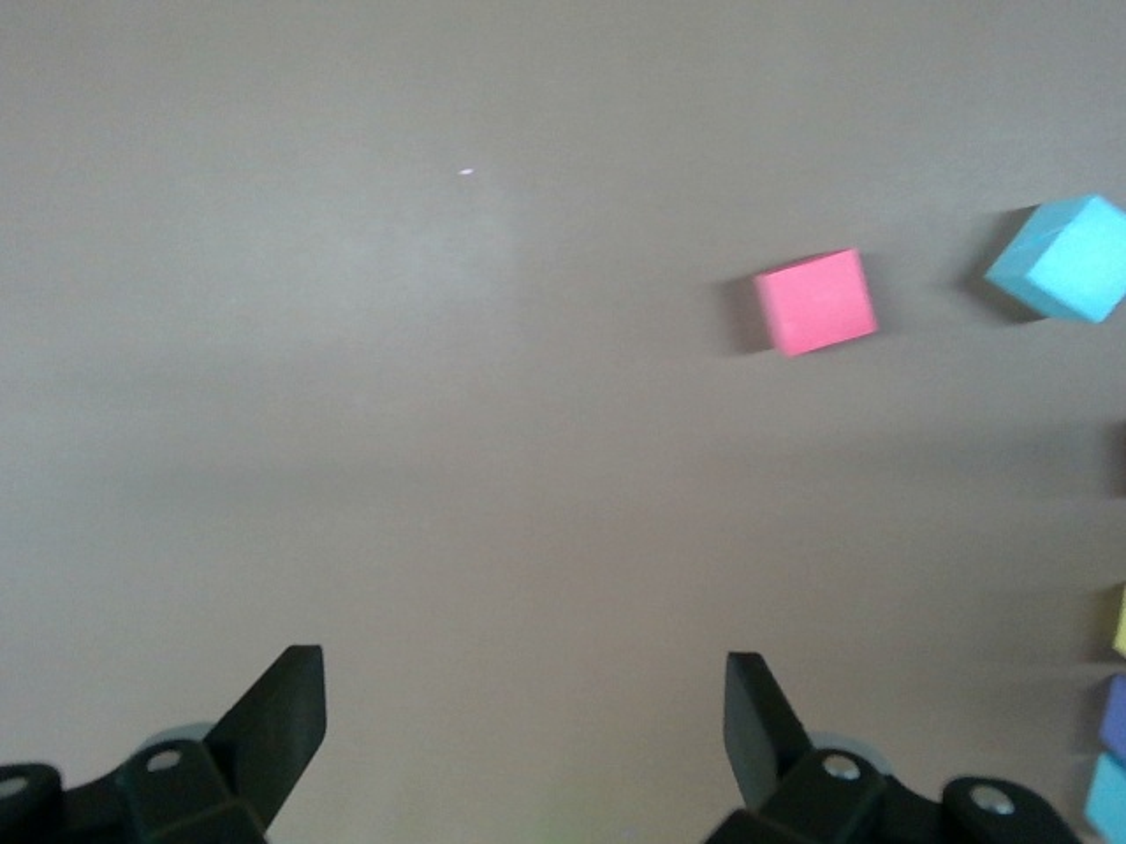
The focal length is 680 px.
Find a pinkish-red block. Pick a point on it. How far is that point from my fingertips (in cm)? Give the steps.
Where the fingertips would meet: pixel (525, 687), depth ≈ 16.4 cm
Pinkish-red block: pixel (815, 299), depth ≈ 46.7 cm
Forward = object depth - fingertip depth = 46.7 - 16.4 = 30.3 cm
Right of the fingertips ≈ 18.0 cm
Down from the fingertips ≈ -15.1 cm
Distance = sqrt(forward^2 + right^2 + down^2) = sqrt(30.3^2 + 18.0^2 + (-15.1)^2) = 38.3 cm
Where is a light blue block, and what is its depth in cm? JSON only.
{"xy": [1061, 264], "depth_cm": 44.4}
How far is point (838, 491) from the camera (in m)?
0.55
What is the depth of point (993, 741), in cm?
57.8
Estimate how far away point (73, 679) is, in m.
0.69
